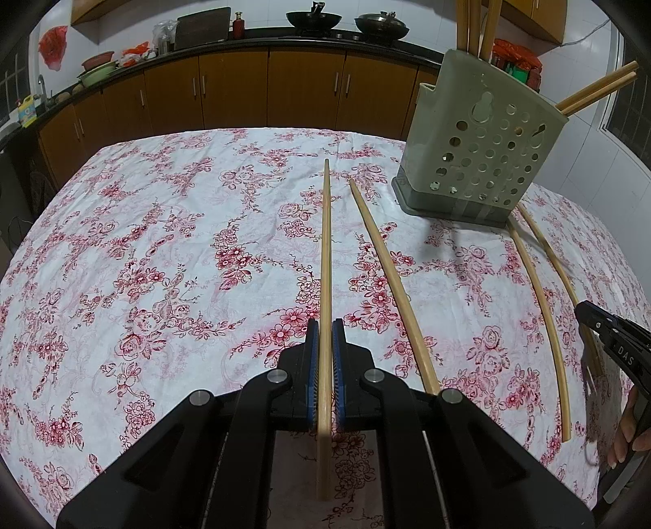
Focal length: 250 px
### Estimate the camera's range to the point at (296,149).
258mm

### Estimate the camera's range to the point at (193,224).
171mm

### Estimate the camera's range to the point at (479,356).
126mm

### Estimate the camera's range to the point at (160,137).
275mm

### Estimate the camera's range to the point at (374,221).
185mm

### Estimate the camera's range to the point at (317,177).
223mm

